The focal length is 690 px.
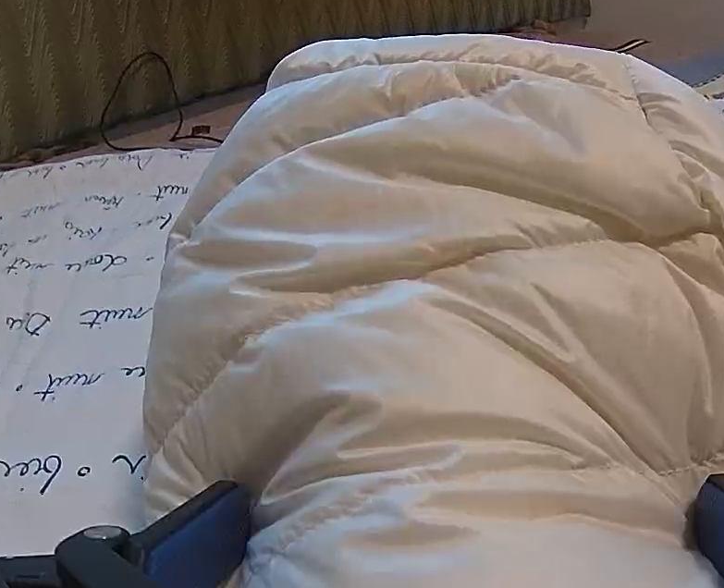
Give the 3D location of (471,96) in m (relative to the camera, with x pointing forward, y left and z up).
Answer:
(0.162, -0.025, 0.048)

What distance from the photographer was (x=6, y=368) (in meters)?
0.34

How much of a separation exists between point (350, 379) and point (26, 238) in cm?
44.3

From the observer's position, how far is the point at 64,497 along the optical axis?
247mm

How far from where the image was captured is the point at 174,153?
619mm

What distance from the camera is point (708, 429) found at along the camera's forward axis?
136 mm

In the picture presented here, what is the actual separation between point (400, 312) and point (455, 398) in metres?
0.02

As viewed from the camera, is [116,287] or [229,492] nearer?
[229,492]

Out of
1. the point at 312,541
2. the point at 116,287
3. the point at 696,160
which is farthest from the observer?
the point at 116,287

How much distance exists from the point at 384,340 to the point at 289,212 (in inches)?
1.61

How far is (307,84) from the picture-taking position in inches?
6.95

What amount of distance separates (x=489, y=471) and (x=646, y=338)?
0.150 feet

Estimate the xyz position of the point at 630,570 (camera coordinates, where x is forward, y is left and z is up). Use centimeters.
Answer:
(10.4, -4.4, -4.7)

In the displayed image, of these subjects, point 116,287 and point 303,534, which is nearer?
point 303,534

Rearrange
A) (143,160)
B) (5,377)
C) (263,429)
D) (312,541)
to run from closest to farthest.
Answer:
1. (312,541)
2. (263,429)
3. (5,377)
4. (143,160)

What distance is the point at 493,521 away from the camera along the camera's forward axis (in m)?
0.11

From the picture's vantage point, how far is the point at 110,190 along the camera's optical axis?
1.827ft

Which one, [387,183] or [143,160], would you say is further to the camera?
[143,160]

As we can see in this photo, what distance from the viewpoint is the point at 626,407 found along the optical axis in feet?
0.42

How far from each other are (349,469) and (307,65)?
120 millimetres

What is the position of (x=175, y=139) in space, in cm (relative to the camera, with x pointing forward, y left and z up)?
(93.7, 26.5, 21.5)

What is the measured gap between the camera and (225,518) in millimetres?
123

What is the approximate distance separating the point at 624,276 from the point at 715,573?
0.212 ft
